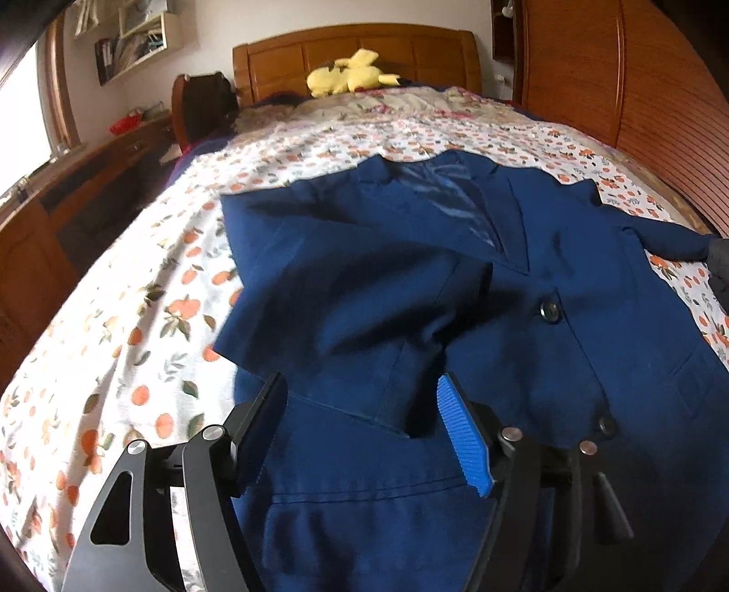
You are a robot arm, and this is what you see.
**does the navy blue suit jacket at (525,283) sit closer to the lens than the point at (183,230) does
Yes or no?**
yes

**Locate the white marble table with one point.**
not in this picture

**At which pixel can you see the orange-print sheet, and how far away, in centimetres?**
(150,291), 24.2cm

